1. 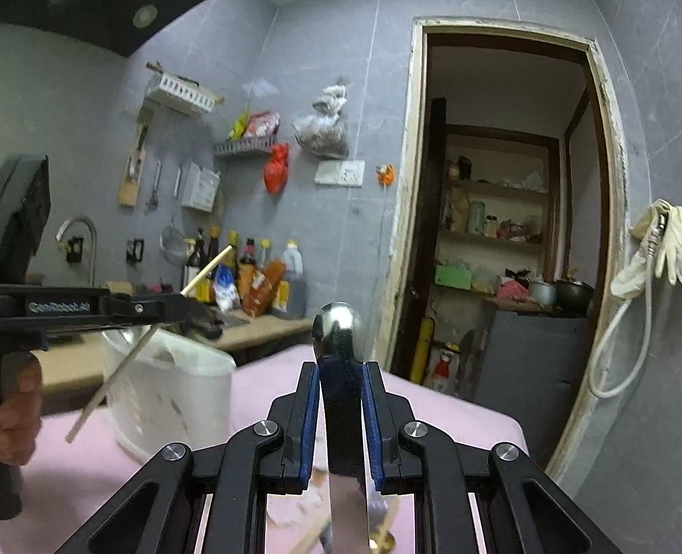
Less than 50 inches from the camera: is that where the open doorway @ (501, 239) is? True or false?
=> false
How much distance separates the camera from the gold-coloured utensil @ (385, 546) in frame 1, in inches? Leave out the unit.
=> 6.6
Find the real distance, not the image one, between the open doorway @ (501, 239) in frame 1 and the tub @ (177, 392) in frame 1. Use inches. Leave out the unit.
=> 84.1
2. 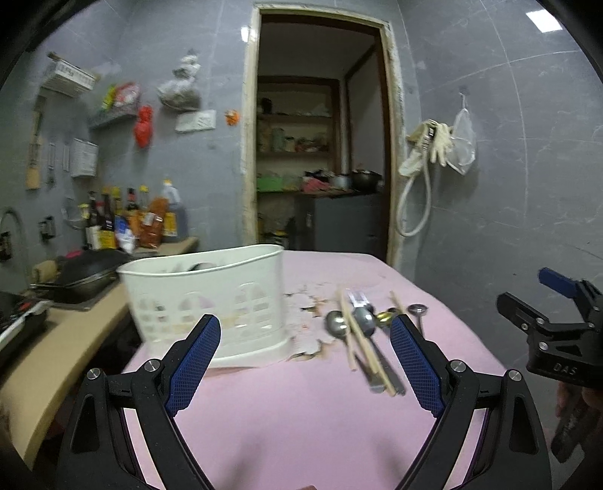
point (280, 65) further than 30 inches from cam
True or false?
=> true
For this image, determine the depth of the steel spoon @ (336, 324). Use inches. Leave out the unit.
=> 12.4
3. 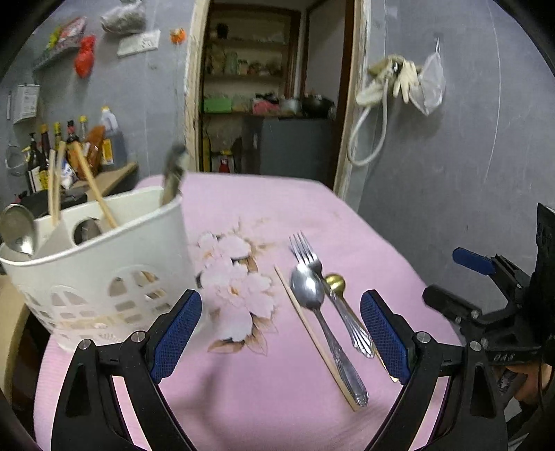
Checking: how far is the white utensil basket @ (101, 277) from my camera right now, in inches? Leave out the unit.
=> 3.5
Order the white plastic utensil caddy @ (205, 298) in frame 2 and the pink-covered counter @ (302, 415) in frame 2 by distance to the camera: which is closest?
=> pink-covered counter
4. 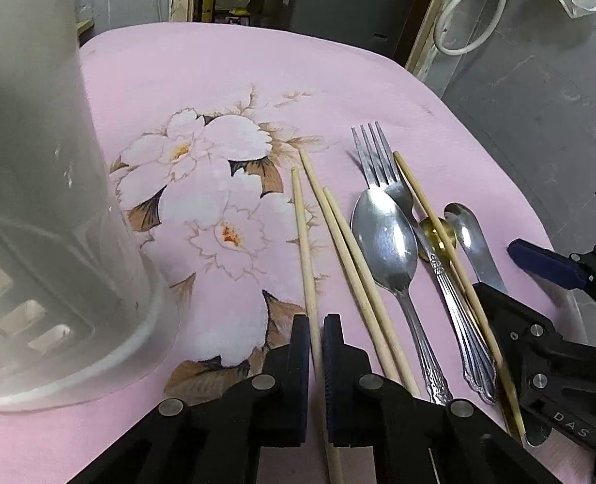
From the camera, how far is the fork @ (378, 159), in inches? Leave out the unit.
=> 7.4
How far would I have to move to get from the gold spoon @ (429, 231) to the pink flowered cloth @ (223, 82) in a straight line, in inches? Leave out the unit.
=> 8.1
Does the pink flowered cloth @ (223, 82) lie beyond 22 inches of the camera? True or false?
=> false
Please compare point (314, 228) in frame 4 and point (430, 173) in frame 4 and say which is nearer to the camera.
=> point (314, 228) in frame 4
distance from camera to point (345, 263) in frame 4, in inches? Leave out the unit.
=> 5.8
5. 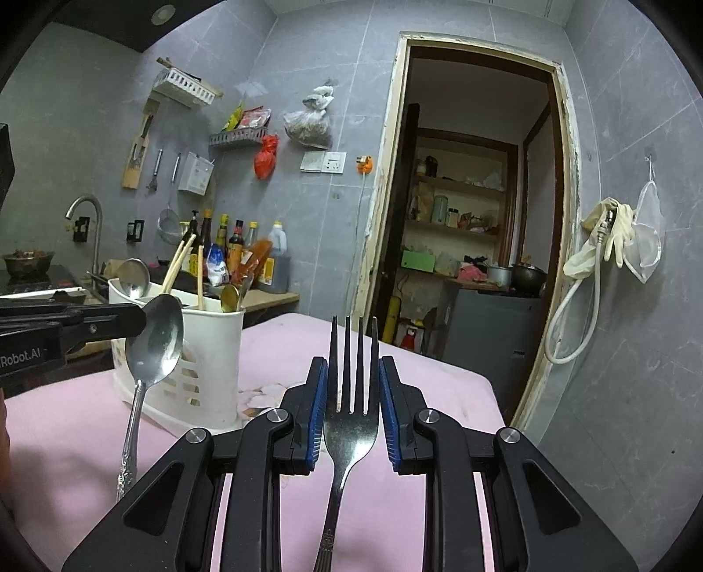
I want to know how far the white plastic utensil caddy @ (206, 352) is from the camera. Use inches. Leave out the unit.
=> 7.3
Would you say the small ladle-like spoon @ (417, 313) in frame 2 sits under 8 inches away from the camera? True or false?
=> false
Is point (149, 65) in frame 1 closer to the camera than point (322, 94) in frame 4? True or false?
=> false
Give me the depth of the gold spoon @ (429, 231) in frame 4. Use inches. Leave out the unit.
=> 6.3
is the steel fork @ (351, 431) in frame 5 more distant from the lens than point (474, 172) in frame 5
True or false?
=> false
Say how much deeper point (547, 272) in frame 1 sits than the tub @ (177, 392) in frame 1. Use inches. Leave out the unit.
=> 58.3
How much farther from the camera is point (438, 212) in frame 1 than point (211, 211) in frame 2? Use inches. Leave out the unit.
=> 35.9
